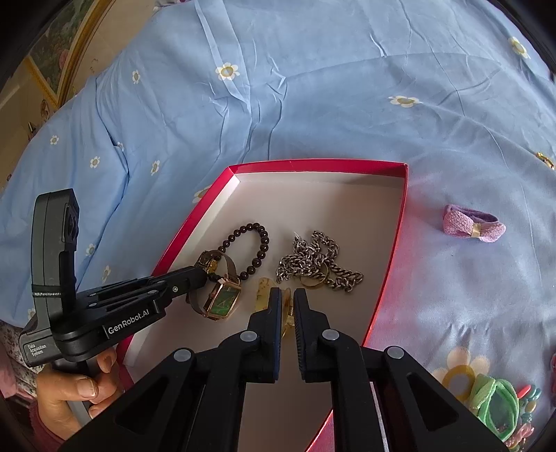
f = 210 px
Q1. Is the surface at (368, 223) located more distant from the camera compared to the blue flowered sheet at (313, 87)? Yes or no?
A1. No

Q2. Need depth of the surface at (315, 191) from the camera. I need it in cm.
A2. 20 centimeters

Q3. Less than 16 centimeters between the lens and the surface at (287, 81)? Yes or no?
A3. No

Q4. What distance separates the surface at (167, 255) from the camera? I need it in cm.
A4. 21 centimeters

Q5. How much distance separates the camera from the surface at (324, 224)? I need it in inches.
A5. 7 inches

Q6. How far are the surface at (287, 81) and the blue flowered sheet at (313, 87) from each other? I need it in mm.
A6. 54 millimeters

